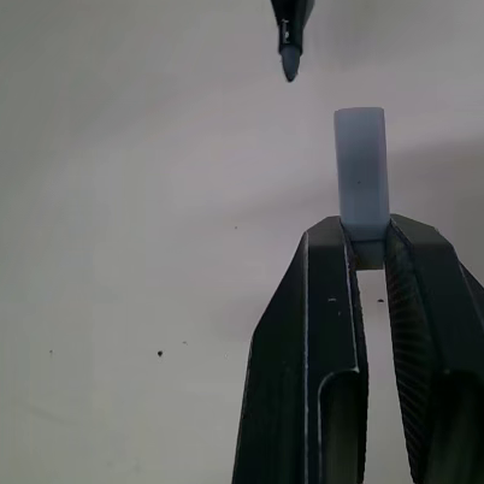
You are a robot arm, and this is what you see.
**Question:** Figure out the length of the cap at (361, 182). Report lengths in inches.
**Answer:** 1.0 in, roughly.

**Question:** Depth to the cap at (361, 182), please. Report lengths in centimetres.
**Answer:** The depth is 9.3 cm.

